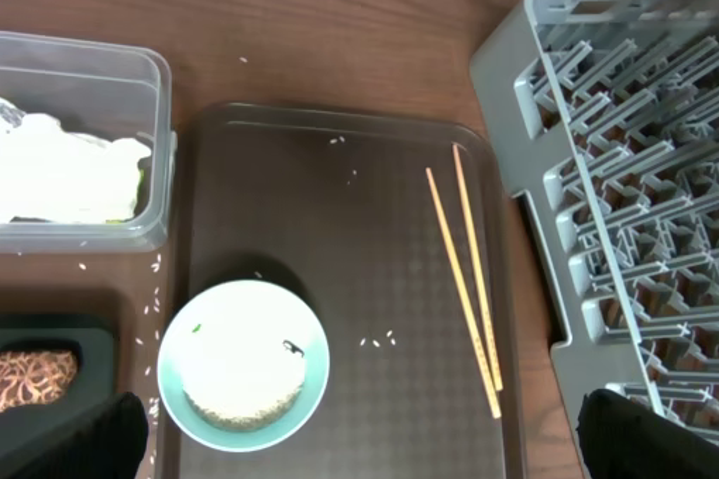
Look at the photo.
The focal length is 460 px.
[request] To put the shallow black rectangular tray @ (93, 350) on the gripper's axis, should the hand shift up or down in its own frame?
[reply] Move the gripper down.
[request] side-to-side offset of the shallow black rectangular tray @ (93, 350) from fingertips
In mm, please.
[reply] Maybe 204 mm left.
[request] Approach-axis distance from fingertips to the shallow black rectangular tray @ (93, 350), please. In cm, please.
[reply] 20.4 cm in the pointing direction.
